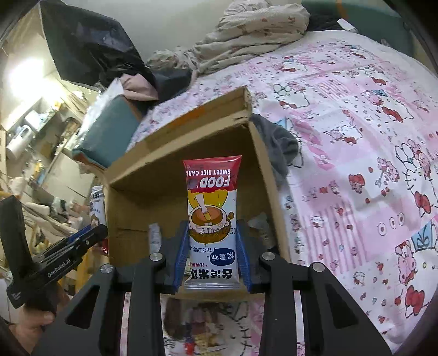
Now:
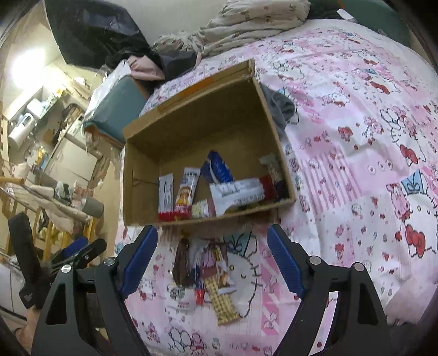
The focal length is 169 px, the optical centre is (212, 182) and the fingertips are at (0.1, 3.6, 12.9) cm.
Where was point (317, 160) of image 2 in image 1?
[321, 217]
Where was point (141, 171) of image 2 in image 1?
[126, 219]
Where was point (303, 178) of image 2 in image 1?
[304, 239]
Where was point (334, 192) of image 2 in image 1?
[337, 257]
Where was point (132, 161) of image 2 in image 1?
[115, 209]
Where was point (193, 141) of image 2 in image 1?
[185, 186]
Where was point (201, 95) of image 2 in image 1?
[191, 136]
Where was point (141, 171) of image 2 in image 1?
[125, 220]
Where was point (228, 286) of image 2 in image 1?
[217, 345]
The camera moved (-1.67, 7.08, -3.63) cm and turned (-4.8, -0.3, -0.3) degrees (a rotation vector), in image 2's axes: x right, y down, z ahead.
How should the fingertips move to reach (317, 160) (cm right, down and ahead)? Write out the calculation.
Same point in image 1: (321, 217)
Lens distortion: too large to triangulate
Estimated depth ≈ 24.2 cm
Right of the camera ≈ 17.6 cm
Down from the camera ≈ -3.6 cm
From the fingertips = (right, down, depth) - fingertips = (17.6, -3.6, 24.2) - (0.1, 3.6, 12.9) = (17.5, -7.2, 11.3) cm
Between the fingers? no
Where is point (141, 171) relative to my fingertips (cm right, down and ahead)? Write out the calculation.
Same point in image 1: (126, 219)
Lens distortion: too large to triangulate
Estimated depth ≈ 34.3 cm
Right of the camera ≈ -15.2 cm
Down from the camera ≈ -2.4 cm
From the fingertips = (right, down, depth) - fingertips = (-15.2, -2.4, 34.3) - (0.1, 3.6, 12.9) = (-15.3, -6.0, 21.4) cm
Between the fingers? no
